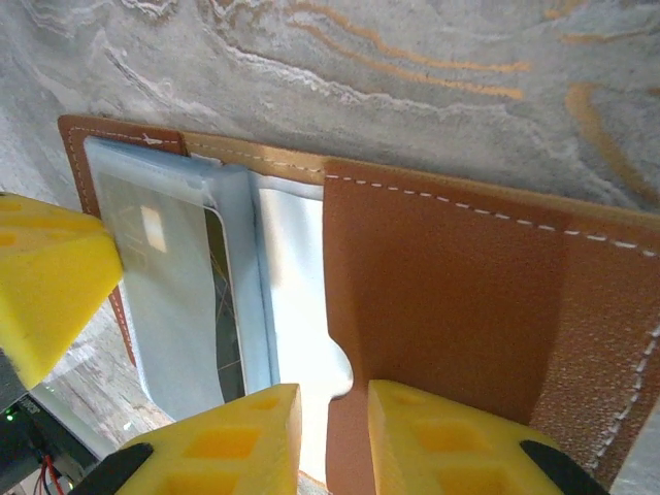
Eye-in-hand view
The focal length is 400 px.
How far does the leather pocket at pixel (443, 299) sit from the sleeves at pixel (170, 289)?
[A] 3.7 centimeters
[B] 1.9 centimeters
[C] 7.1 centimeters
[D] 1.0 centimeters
C
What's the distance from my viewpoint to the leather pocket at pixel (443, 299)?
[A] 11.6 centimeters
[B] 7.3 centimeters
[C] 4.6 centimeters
B
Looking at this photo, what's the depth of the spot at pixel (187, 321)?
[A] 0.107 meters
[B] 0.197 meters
A
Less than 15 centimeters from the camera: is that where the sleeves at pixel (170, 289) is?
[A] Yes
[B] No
A
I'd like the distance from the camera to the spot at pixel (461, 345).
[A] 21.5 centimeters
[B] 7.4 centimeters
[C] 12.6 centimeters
B
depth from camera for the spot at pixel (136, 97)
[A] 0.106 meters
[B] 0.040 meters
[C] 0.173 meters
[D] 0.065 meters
A
